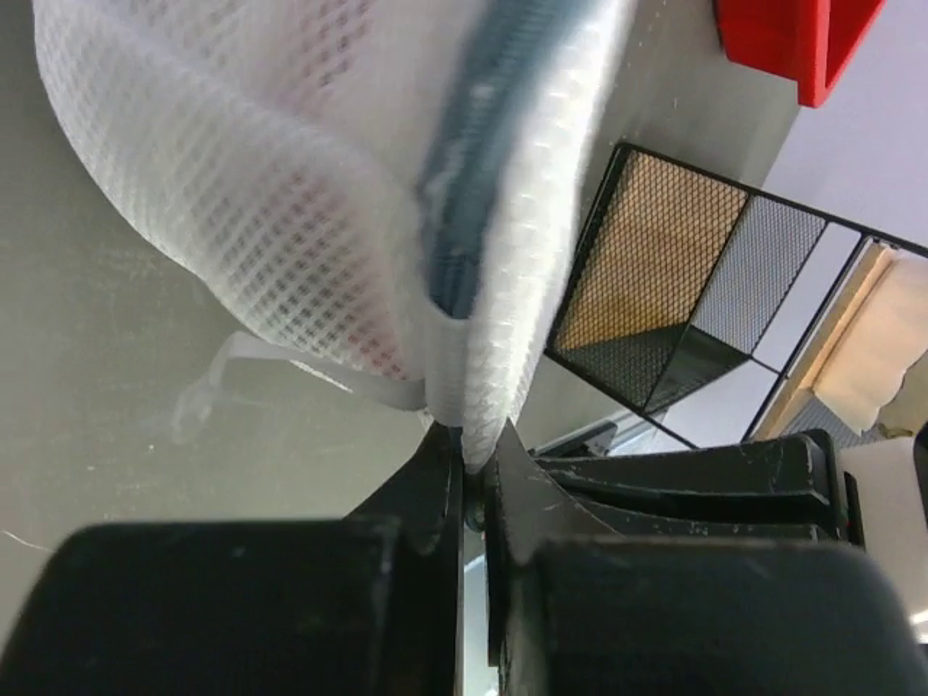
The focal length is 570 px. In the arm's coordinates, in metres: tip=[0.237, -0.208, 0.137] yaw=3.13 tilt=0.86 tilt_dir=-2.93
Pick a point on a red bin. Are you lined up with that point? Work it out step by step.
Red bin: at (804, 42)
Where the gripper would land if it went straight down: (233, 262)
Offset right in the image ≈ 0.339 m
Offset up in the image ≈ 0.030 m
Image right, in the arm's axes = (cos(yaw), sin(yaw)) = (cos(3.13), sin(3.13)) = (-1.000, 0.012)
Image up, in the arm's axes = (-sin(yaw), cos(yaw)) = (-0.012, -1.000)
Move = offset right × image right + offset up × image up = 0.339 × (-1.000, 0.012) + 0.030 × (-0.012, -1.000) = (-0.339, -0.026) m
Target = tip + move = (0.237, -0.208) + (-0.339, -0.026) = (-0.102, -0.234) m
Length of the move = √((-0.339)² + (-0.026)²) = 0.340 m
Lined up (within 0.02 m)? 0.340 ≥ 0.02, so no
